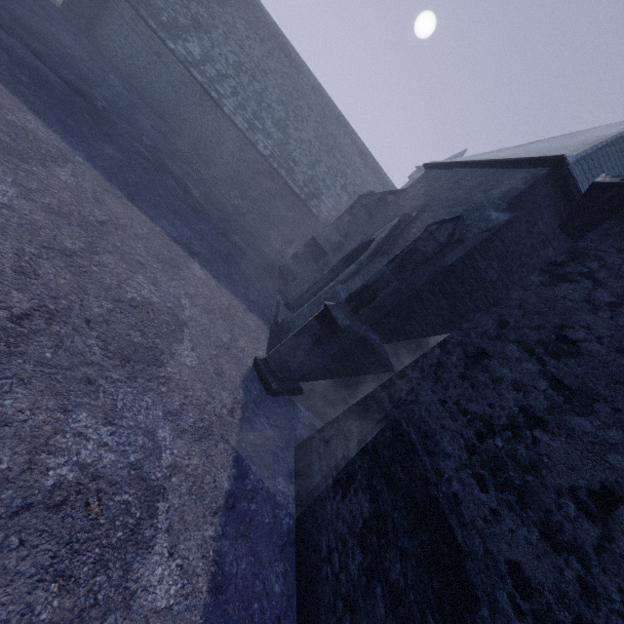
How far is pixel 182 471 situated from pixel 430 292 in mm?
6043

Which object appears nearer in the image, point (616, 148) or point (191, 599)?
point (191, 599)

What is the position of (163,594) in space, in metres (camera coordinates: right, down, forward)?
(-1.48, 2.81, 3.11)

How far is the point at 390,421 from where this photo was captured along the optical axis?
16.9ft

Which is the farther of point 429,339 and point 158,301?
point 429,339

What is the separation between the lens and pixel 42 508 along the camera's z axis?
2830 mm

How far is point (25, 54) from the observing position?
9023 mm

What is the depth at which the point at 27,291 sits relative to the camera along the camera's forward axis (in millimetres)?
4137

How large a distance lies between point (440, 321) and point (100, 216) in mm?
7976

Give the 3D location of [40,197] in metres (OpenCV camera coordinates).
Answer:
(-4.80, -2.03, 5.52)

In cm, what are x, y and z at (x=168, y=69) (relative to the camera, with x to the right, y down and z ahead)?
(-794, -1338, 1723)

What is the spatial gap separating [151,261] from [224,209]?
8.98 metres

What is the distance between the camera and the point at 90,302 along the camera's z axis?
4828mm

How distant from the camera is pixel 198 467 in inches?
173

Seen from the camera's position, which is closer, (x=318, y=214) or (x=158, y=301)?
(x=158, y=301)

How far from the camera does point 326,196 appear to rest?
2122cm

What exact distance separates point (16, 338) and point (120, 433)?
1615mm

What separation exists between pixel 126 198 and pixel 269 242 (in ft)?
32.9

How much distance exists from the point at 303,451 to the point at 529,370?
4.20 metres

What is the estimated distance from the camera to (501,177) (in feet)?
24.4

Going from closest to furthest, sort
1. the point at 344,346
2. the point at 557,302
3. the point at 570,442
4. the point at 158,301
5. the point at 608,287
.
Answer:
1. the point at 570,442
2. the point at 608,287
3. the point at 557,302
4. the point at 158,301
5. the point at 344,346

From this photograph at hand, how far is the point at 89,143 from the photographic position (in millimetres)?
8391

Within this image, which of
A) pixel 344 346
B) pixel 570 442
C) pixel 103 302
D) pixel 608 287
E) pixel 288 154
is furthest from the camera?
pixel 288 154
